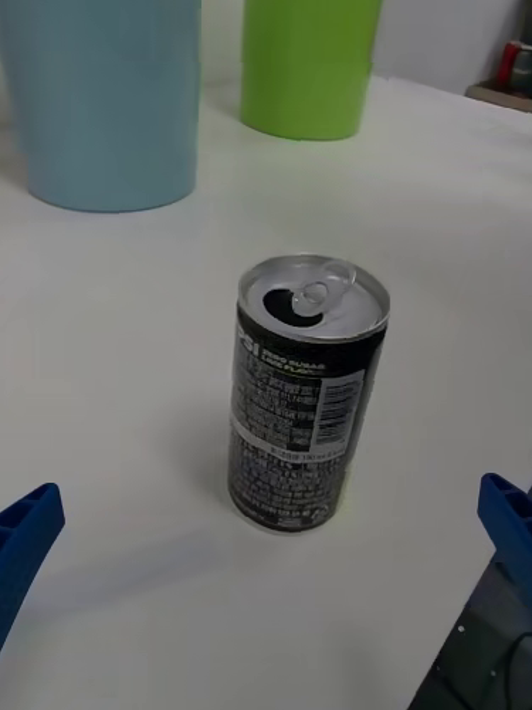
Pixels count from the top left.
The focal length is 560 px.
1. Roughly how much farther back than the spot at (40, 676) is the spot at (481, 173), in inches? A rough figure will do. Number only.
16
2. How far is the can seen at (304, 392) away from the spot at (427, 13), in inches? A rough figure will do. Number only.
48
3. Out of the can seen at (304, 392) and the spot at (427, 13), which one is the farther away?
spot at (427, 13)
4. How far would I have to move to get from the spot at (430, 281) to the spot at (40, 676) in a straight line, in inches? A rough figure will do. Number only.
13
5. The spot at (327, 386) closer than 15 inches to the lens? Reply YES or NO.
YES
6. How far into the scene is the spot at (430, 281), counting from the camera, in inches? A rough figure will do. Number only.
16
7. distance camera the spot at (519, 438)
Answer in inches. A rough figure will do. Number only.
11
